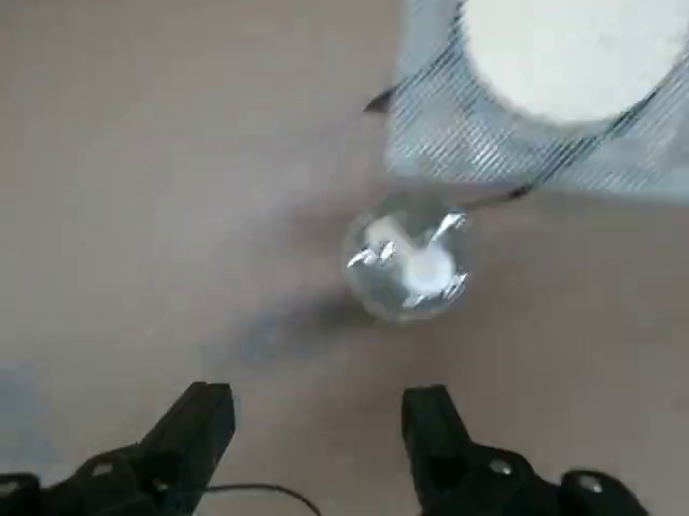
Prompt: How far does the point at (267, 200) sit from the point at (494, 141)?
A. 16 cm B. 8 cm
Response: A

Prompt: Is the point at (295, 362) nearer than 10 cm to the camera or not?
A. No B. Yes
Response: A

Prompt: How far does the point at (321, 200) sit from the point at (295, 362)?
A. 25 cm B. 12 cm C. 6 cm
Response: B

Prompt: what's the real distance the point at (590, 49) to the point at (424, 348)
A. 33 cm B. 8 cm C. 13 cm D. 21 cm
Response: D

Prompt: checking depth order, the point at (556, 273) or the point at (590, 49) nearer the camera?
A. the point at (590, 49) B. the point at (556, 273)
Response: A

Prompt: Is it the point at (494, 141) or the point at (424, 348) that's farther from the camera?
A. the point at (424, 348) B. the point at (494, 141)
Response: A

